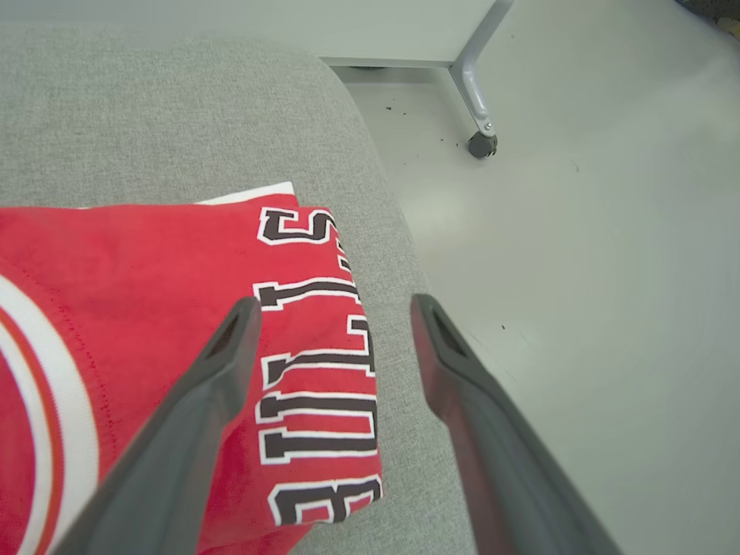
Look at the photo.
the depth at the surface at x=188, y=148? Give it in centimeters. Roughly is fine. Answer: 22 centimeters
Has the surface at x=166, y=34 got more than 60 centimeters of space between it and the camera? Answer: no
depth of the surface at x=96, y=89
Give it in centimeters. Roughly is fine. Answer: 21 centimeters
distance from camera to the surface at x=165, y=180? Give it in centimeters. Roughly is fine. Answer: 21 centimeters
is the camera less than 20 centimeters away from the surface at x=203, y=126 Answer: no
